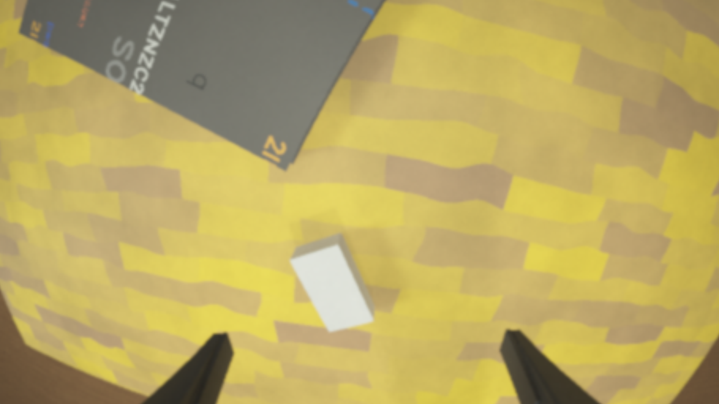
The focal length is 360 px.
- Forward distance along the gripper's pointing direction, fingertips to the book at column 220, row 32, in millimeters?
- 103 millimeters.
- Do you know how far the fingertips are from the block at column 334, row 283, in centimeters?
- 10.8 centimeters.
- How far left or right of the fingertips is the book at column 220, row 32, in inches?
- 2.6 inches to the left.
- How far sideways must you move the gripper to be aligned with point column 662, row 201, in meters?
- 0.191 meters to the right.
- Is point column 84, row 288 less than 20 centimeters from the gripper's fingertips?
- No.
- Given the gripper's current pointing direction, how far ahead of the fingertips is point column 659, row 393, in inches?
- 3.4 inches.
